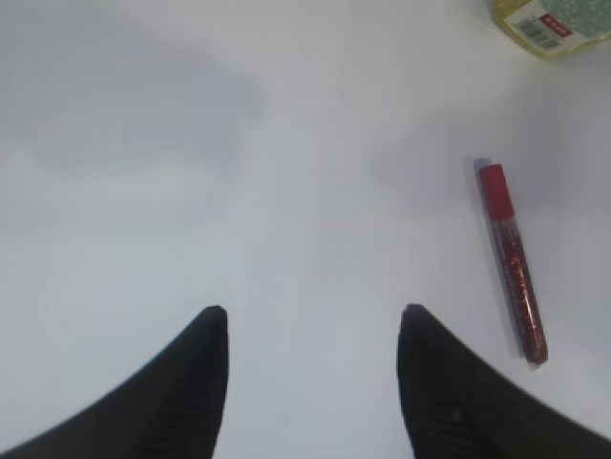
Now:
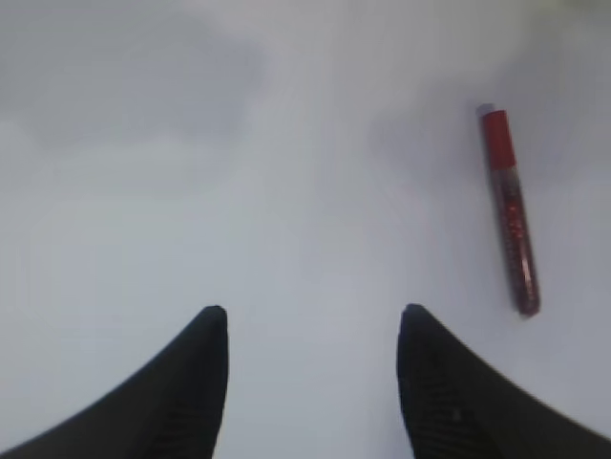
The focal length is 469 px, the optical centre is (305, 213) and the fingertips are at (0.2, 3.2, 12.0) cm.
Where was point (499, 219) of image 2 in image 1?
[501, 267]
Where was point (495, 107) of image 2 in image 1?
[492, 161]
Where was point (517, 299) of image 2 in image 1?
[524, 347]
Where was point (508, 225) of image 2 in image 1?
[511, 274]
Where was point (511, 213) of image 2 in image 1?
[513, 263]
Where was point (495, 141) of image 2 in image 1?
[494, 192]
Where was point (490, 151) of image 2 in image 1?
[488, 202]
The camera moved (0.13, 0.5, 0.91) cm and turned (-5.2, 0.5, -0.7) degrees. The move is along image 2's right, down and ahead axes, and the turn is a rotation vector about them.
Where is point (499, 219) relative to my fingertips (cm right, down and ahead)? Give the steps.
Match in image 1: (501, 267)
Lens distortion: small
Without the rotation = (501, 267) rotated by (5.2, -0.5, 0.7) degrees = (495, 226)
Parallax in y = 226 − 219 = 7 px, too small to triangulate
Depth by eye ≈ 28.5 cm
Right of the camera = (x − centre x) × depth ÷ focal length = (499 − 305) × 28.5 ÷ 469 = 11.8 cm
Down from the camera = (y − centre y) × depth ÷ focal length = (219 − 213) × 28.5 ÷ 469 = 0.4 cm
From the fingertips = (right, down, depth) − fingertips = (11.8, 0.4, 28.5) − (0.2, 3.2, 12.0) = (11.6, -2.8, 16.5) cm
Is that point where the fingertips would close? no
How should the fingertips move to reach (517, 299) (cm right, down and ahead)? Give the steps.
Match in image 1: (524, 347)
Lens distortion: small
Without the rotation = (524, 347) rotated by (5.2, -0.5, 0.7) degrees = (513, 304)
Parallax in y = 304 − 299 = 5 px, too small to triangulate
Depth by eye ≈ 29.0 cm
Right of the camera = (x − centre x) × depth ÷ focal length = (517 − 305) × 29.0 ÷ 469 = 13.1 cm
Down from the camera = (y − centre y) × depth ÷ focal length = (299 − 213) × 29.0 ÷ 469 = 5.3 cm
From the fingertips = (right, down, depth) − fingertips = (13.1, 5.3, 29.0) − (0.2, 3.2, 12.0) = (12.9, 2.1, 17.0) cm
Is that point where the fingertips would close? no
